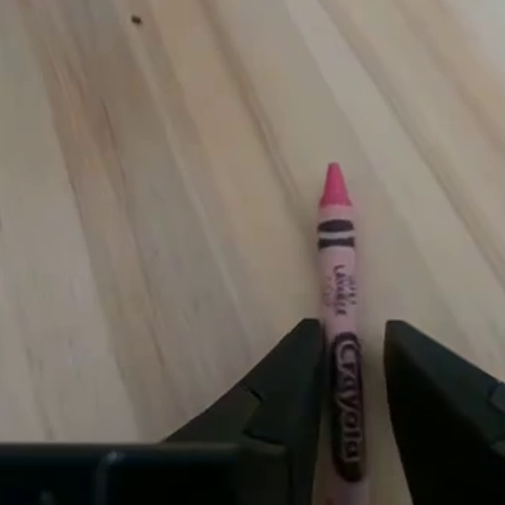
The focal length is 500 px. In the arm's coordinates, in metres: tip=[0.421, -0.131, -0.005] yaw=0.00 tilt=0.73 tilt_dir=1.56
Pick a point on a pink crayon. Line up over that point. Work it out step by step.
Pink crayon: at (338, 306)
Where the gripper would land: (360, 338)
Gap right in the picture ~ -0.005 m
Gap up in the picture ~ 0.006 m
Picture right, in the arm's axes = (cos(yaw), sin(yaw)) = (cos(0.00), sin(0.00)) = (1.000, 0.000)
Picture up, in the arm's axes = (-sin(yaw), cos(yaw)) = (0.000, 1.000)
Move = gap right * picture right + gap up * picture up = -0.005 * (1.000, 0.000) + 0.006 * (0.000, 1.000) = (-0.005, 0.006) m
Goal = tip + move = (0.421, -0.131) + (-0.005, 0.006) = (0.416, -0.125) m
Length of the move = sqrt((-0.005)**2 + 0.006**2) = 0.008 m
Lined up before the move (within 0.02 m)? 0.008 < 0.02, so yes
